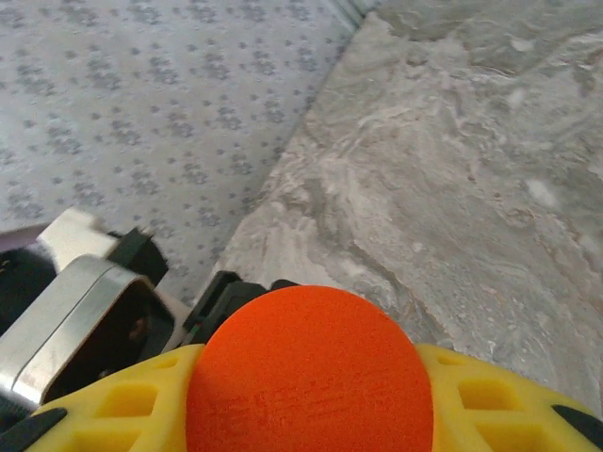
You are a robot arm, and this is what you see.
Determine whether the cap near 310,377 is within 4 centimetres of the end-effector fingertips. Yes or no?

yes

